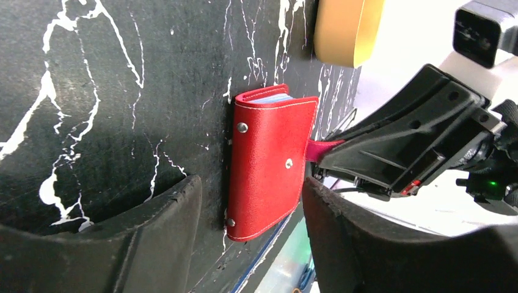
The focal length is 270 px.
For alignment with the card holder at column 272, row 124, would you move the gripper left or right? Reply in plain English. Relative to my fingers, the card holder at column 272, row 124 is on my right.
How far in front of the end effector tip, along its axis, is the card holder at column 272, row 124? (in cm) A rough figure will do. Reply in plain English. In the gripper's forward direction, the gap from the tips to the card holder at column 272, row 124 measures 4 centimeters.
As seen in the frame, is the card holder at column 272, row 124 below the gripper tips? No.
